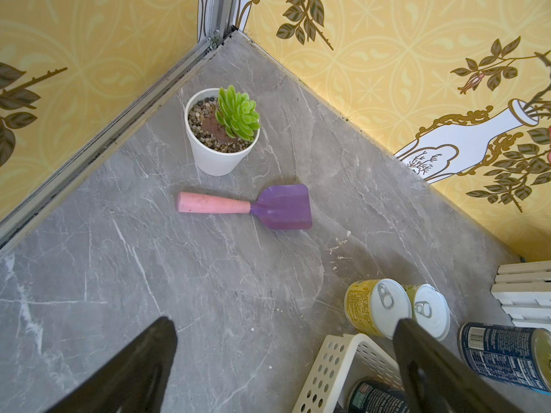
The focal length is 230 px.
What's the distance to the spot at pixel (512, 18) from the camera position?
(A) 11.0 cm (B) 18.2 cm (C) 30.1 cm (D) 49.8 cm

C

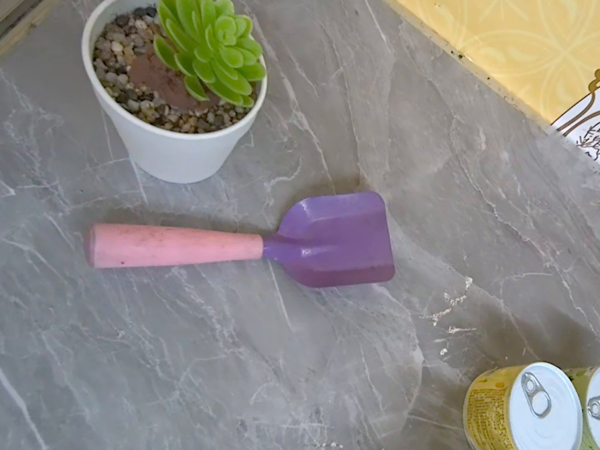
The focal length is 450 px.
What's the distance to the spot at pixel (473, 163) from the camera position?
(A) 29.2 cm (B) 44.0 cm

B

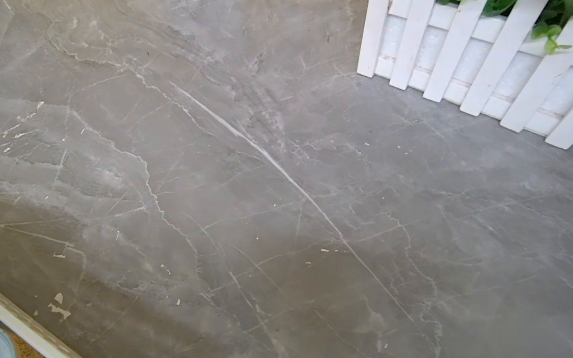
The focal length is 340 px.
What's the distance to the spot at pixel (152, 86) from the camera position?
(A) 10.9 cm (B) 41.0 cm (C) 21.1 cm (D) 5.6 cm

B

